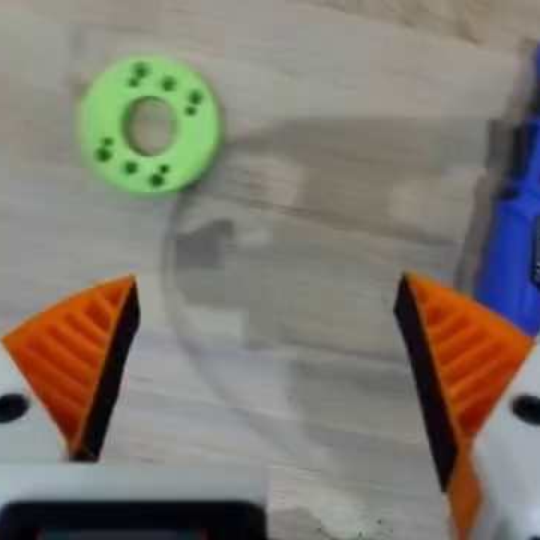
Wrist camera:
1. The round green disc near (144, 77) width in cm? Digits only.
9.1
